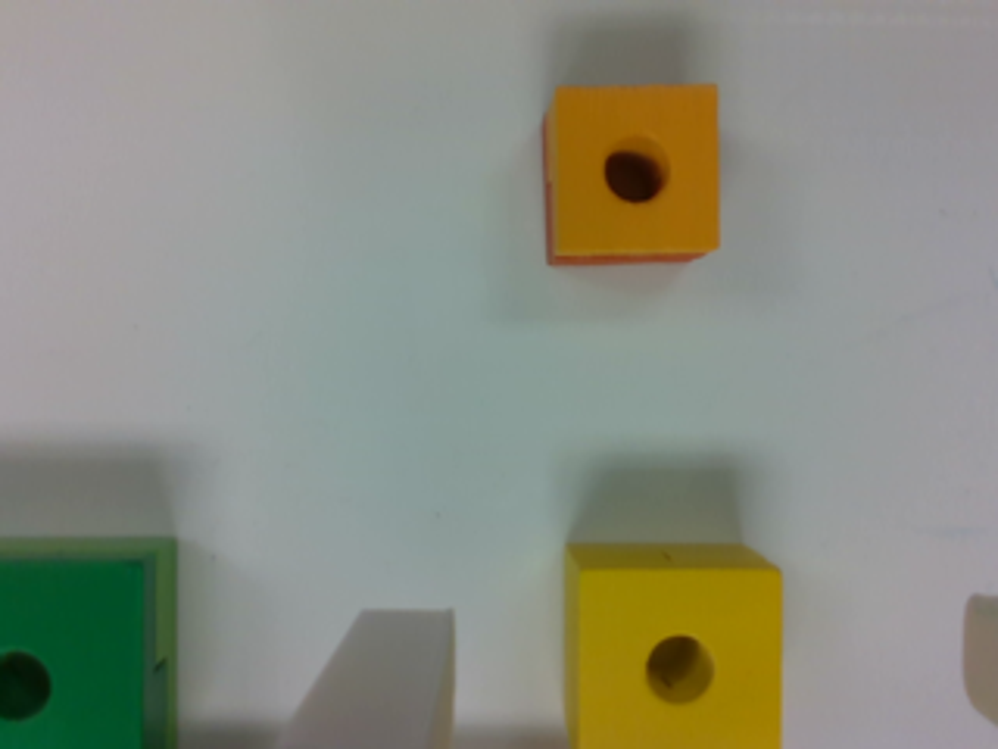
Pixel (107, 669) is 0.028 meters above the table.
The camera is 0.262 meters above the table.
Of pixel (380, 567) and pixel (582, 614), pixel (380, 567) is lower.
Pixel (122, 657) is 0.028 meters above the table.
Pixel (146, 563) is 0.025 meters above the table.
